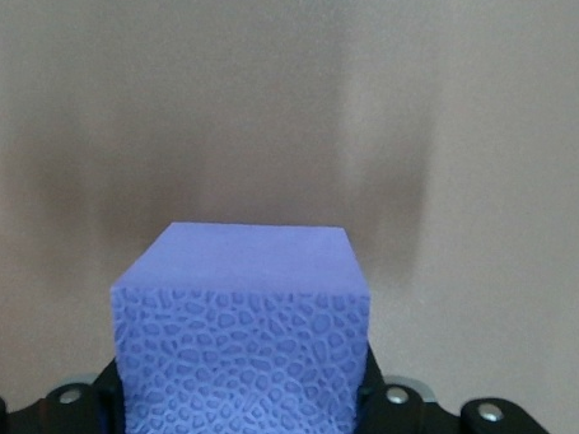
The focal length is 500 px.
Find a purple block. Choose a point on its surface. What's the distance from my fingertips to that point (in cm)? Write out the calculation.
Where the fingertips would meet: pixel (250, 366), depth ≈ 16.4 cm
Purple block: pixel (242, 320), depth ≈ 11.3 cm
Forward = object depth - fingertip depth = 11.3 - 16.4 = -5.1 cm
Right of the fingertips ≈ 0.1 cm
Down from the fingertips ≈ -3.0 cm
Straight-line distance = sqrt(forward^2 + right^2 + down^2) = sqrt((-5.1)^2 + 0.1^2 + (-3.0)^2) = 5.9 cm
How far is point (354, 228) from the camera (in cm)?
17.0
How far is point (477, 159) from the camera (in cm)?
16.7
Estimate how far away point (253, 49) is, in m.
0.16
